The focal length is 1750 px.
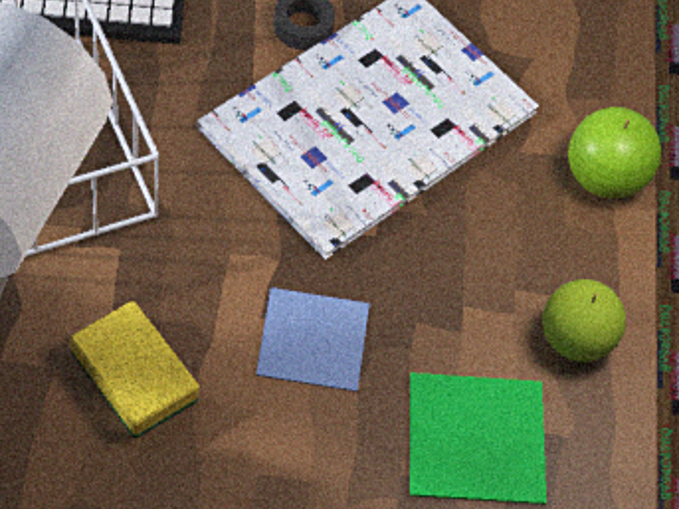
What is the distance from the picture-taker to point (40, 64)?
86.5 cm

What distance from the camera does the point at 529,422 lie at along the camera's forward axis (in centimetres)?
139.1

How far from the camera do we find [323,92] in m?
1.536

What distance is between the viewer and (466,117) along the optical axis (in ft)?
5.041

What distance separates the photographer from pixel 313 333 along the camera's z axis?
1416 millimetres

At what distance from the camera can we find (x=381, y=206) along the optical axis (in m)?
1.478

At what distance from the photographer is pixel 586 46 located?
160.6 cm

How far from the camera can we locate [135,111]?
1409 mm

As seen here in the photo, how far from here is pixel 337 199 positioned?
4.849 ft
